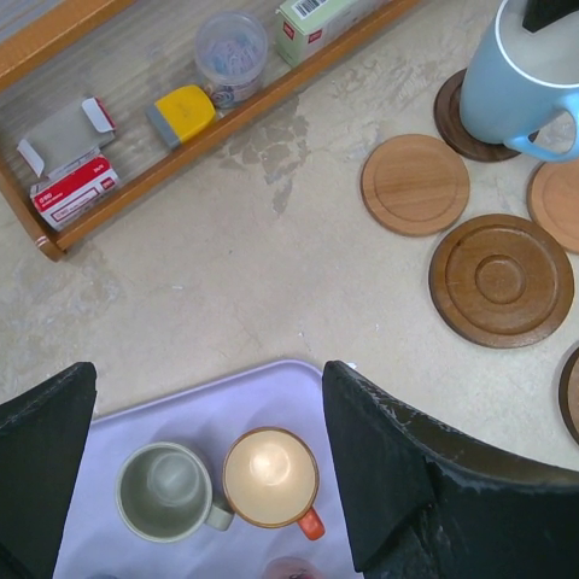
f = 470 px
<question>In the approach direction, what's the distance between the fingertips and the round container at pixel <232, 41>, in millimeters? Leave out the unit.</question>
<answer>343</answer>
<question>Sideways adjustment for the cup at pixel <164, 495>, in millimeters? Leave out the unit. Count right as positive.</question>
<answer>-45</answer>
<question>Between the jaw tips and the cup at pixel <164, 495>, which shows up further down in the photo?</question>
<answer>the cup at pixel <164, 495></answer>
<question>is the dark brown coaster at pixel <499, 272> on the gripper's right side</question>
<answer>yes</answer>
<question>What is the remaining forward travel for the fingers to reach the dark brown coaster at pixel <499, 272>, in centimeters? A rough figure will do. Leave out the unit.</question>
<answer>18</answer>
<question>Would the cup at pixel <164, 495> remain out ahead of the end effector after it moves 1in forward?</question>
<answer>yes</answer>
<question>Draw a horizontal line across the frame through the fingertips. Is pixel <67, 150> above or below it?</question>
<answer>above</answer>
